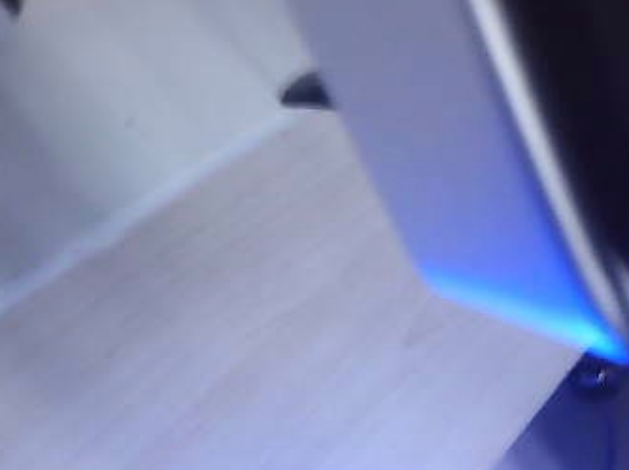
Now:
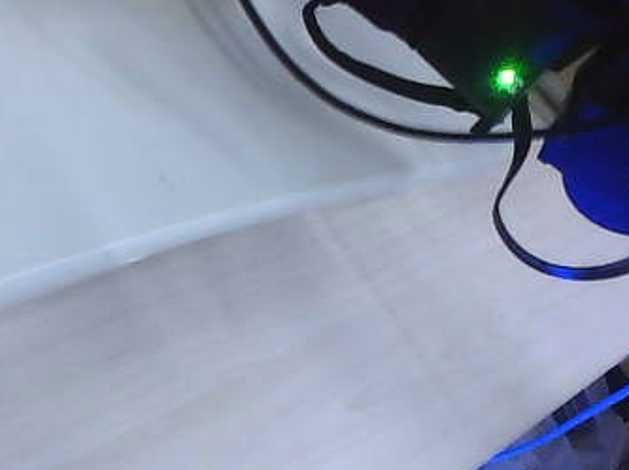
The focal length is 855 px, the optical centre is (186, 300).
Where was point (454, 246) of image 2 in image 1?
hidden
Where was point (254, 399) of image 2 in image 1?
[290, 362]
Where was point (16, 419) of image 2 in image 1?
out of view
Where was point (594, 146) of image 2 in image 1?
moved
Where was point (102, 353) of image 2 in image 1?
[93, 352]
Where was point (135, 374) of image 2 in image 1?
[139, 369]
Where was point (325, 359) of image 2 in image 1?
[368, 287]
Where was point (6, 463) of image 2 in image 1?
out of view
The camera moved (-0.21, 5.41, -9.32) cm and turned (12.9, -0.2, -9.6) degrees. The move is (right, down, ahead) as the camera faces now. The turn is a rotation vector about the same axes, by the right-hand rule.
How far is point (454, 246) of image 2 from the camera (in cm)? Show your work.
In image 1: hidden, so can't triangulate
Estimated depth ~ 51.0 cm
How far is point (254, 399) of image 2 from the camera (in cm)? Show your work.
In image 1: (290, 362)
Lens distortion: small
Without the rotation = (290, 362) rotated by (-12.9, 0.2, 9.6) degrees = (269, 579)
Disparity in y = 579 - 399 = 180 px
Pixels from centre = 579 - 300 = 279 px
Depth = (focal length * move down - pixels from centre * move ahead) / disparity = (855 * 5.41 - 279 * (-9.32)) / 180 = (4625.55 - (-2600.28)) / 180 = 7225.83 / 180 = 40.1 cm
